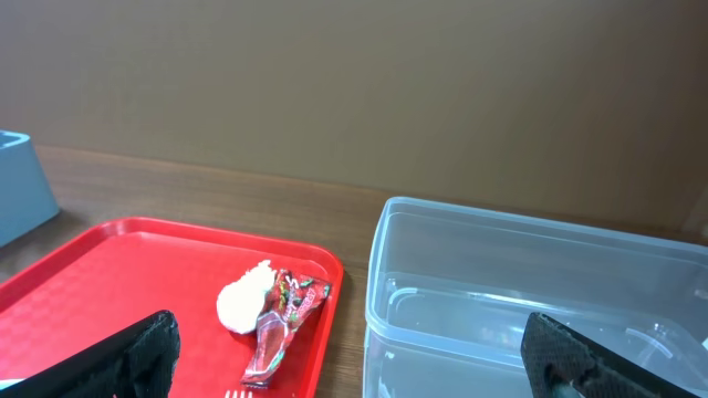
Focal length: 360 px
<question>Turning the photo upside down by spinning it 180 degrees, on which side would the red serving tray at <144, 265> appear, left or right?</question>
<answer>right</answer>
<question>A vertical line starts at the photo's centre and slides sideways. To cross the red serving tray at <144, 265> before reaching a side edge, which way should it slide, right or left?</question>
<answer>left</answer>
